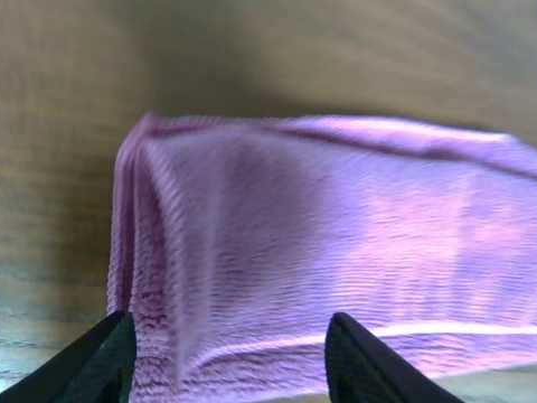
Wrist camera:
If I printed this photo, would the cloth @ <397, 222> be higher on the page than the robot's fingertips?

yes

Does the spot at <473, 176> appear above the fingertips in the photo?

yes

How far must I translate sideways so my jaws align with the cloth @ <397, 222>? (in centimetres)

right 7.9 centimetres

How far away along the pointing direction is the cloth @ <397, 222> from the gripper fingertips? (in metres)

approximately 0.075 metres

